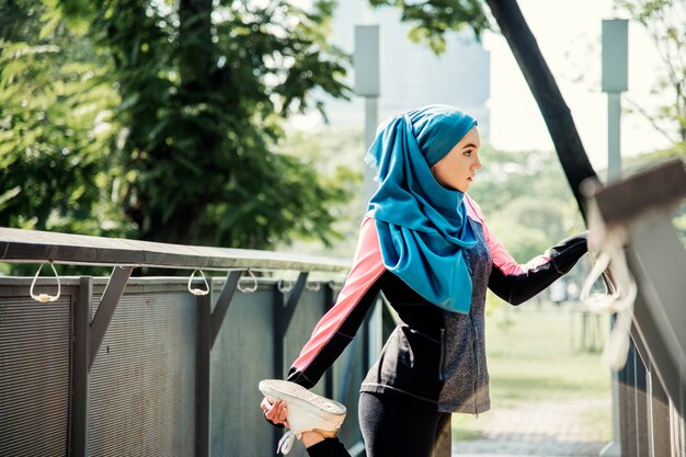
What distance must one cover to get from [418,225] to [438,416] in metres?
0.50

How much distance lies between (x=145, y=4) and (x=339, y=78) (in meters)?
2.44

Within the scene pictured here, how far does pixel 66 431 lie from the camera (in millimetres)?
2879

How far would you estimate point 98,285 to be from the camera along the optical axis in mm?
3072

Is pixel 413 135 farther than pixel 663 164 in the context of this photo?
Yes

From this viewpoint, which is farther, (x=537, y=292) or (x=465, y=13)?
(x=465, y=13)

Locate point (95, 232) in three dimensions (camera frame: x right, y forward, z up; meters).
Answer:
(-2.83, 12.15, -0.05)

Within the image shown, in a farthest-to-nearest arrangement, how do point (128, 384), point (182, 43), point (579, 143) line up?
1. point (182, 43)
2. point (128, 384)
3. point (579, 143)

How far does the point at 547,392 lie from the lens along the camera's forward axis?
1702 centimetres

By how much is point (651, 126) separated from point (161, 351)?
9426mm

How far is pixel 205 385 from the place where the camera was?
3988mm

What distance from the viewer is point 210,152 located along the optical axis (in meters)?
12.4

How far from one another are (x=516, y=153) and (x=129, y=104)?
200ft

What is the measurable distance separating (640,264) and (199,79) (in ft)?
35.2

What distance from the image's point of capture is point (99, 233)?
12195 mm

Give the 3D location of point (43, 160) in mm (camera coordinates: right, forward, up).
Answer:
(-3397, 12031, 770)

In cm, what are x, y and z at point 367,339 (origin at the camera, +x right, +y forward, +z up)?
(17, 748, -78)

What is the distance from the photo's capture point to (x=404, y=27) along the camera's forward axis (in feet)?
44.7

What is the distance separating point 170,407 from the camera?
3.68 metres

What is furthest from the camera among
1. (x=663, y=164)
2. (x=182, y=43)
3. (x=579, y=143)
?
(x=182, y=43)

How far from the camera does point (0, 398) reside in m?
2.53

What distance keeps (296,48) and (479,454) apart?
18.7ft

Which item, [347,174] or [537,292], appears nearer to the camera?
[537,292]
